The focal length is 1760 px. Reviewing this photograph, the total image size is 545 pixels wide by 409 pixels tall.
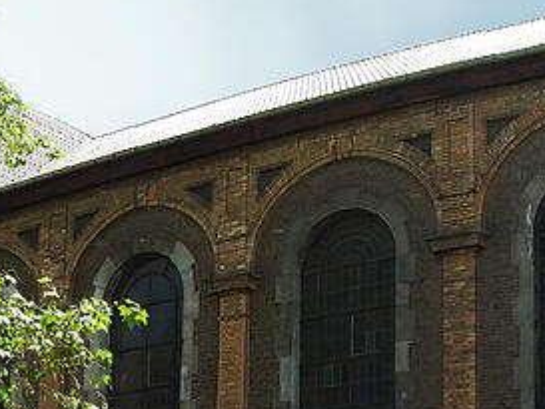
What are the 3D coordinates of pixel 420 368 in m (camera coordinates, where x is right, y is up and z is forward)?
(2.10, -2.34, 25.10)

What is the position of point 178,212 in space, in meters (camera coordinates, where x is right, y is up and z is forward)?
(-1.52, -0.13, 29.34)

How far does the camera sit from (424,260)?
83.4ft

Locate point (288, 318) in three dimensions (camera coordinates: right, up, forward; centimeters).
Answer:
(25, -175, 2723)

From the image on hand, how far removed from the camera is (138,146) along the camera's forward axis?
29.7m

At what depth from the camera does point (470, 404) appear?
950 inches

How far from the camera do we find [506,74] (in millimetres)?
24546

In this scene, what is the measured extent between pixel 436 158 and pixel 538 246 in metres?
2.15

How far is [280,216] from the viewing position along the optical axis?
27647 millimetres

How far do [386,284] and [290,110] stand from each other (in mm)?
3136

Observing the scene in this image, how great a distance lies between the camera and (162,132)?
34.4 m

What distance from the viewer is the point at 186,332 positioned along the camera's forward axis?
94.2ft

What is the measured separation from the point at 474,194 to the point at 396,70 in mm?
5474

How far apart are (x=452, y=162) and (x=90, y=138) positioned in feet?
61.2

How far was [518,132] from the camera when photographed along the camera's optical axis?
24.4 m

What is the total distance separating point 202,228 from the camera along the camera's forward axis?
94.6ft
